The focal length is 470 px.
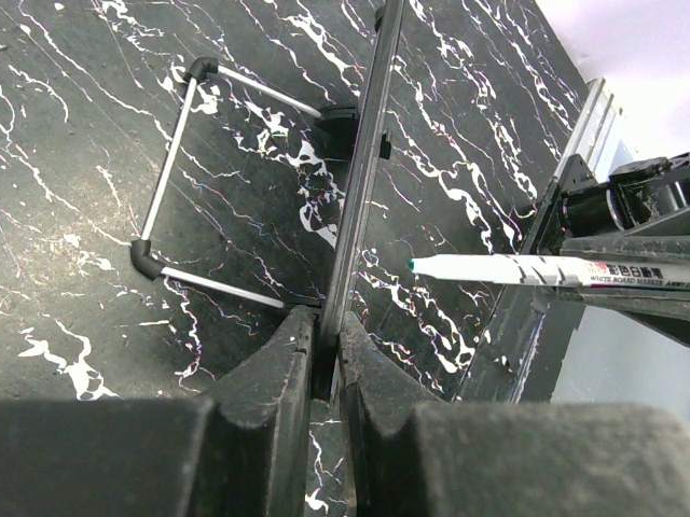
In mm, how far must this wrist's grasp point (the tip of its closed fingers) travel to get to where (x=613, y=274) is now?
102

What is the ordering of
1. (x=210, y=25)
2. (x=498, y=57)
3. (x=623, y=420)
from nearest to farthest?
1. (x=623, y=420)
2. (x=210, y=25)
3. (x=498, y=57)

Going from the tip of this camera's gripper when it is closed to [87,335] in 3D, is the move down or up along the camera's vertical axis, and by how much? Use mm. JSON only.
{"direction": "down", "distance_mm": 24}

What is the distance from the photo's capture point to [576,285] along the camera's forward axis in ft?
0.540

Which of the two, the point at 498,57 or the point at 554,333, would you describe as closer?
the point at 554,333

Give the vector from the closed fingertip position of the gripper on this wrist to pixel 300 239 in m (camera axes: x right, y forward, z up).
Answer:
(-0.027, 0.201, 0.033)

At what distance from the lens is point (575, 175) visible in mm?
610

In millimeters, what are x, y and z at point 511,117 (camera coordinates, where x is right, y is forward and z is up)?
(198, 561, 168)

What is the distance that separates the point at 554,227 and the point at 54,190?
0.511m

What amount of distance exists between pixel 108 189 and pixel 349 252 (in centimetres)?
20.8

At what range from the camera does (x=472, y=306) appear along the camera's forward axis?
0.454 metres

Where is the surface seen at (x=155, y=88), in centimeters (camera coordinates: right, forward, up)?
(-12.6, 30.6, 11.3)

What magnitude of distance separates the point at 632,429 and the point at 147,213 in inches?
11.59

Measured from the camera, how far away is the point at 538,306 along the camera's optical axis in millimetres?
519

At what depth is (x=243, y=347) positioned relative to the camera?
307 mm

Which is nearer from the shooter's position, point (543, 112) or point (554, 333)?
point (554, 333)

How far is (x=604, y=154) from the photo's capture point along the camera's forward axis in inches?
27.31

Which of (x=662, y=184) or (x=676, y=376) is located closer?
(x=662, y=184)

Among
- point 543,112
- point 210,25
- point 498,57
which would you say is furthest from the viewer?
point 543,112

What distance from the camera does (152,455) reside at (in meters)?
0.031

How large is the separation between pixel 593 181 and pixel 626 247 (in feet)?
1.765

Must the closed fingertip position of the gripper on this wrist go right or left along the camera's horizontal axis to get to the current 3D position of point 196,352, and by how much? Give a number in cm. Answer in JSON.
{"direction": "left", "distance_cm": 8.6}

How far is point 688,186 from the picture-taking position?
0.461 meters

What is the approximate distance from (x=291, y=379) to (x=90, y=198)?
0.237 meters

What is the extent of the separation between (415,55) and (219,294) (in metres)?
0.326

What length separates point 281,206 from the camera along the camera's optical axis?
1.136ft

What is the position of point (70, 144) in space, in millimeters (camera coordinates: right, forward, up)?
(-161, 268, 67)
